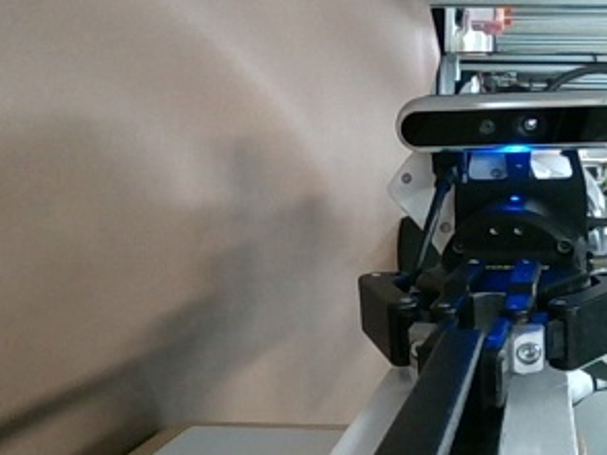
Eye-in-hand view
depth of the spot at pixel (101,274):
36.7 cm
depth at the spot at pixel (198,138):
46.2 cm
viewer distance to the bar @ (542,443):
21.2 cm
